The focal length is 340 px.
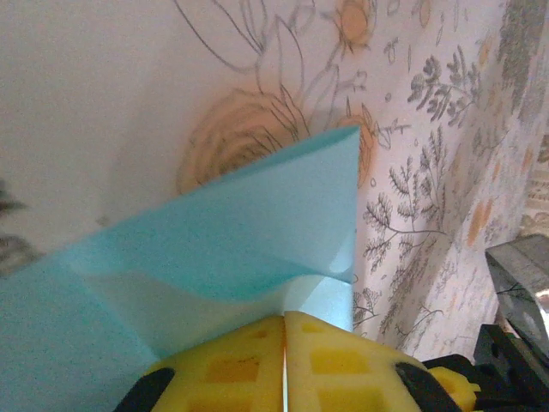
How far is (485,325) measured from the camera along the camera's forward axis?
0.180 m

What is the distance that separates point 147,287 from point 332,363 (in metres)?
0.042

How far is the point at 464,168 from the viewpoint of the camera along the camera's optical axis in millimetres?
211

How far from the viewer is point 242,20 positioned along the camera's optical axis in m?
0.065

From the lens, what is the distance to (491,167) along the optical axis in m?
0.271

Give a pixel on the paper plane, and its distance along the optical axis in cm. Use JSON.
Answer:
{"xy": [240, 232], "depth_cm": 7.5}

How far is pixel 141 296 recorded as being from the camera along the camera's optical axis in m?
0.062

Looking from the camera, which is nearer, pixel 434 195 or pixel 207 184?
pixel 207 184

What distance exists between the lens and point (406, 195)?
14.7cm

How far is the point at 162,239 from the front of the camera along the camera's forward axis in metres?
0.062

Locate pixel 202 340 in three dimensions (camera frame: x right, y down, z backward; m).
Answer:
(-0.017, 0.030, -0.076)

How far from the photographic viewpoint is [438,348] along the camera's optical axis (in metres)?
0.278

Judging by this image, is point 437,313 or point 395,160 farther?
point 437,313

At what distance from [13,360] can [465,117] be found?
8.42 inches

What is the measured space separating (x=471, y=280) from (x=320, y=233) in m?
0.291

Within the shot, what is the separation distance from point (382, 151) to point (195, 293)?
0.084 m

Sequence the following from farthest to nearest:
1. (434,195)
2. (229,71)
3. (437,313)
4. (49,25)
(437,313), (434,195), (229,71), (49,25)

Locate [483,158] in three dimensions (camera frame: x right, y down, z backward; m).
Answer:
(0.151, -0.035, -0.243)
